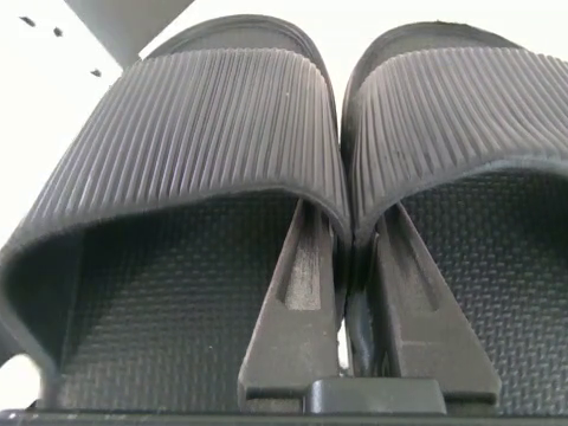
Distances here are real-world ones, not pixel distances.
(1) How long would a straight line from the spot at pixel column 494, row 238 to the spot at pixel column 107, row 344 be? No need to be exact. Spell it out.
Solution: One hundred fourteen millimetres.
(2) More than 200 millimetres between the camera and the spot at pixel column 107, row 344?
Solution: No.
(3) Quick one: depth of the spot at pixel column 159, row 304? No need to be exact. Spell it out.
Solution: One hundred sixteen millimetres.
